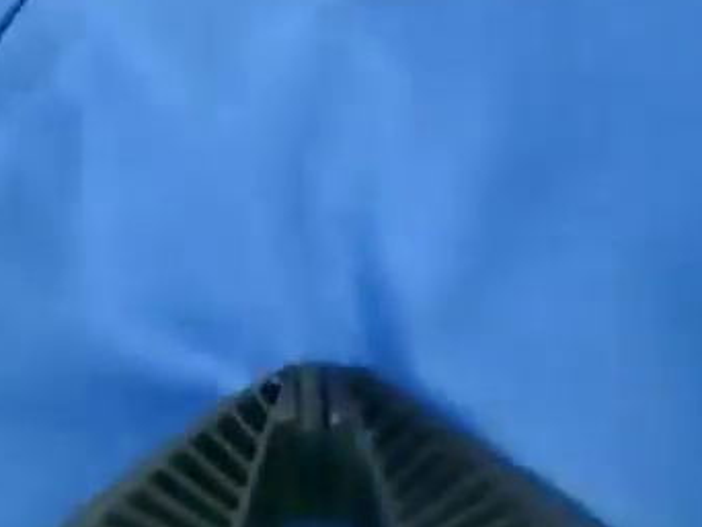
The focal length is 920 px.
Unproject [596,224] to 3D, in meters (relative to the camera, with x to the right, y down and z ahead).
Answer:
(0.035, -0.005, 0.129)

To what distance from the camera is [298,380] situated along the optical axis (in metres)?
0.128

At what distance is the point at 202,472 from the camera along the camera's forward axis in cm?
10.9

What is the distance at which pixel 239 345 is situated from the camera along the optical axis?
0.461 feet

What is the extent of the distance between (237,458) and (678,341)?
5.8 cm

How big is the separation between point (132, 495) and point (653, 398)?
65 millimetres

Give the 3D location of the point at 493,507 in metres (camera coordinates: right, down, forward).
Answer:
(0.015, 0.026, 0.101)

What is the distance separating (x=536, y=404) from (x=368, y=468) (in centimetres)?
2.7

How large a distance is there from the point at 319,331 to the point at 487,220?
1.17 inches

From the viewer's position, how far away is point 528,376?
0.409 ft

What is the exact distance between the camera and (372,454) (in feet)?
0.366

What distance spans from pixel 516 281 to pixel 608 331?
14mm

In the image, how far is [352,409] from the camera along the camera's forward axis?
121mm

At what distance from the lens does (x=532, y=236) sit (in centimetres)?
13.1

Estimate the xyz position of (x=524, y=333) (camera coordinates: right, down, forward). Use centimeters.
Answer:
(2.4, 1.0, 12.7)

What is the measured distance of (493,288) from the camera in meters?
0.130

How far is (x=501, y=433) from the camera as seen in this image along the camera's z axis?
123 mm
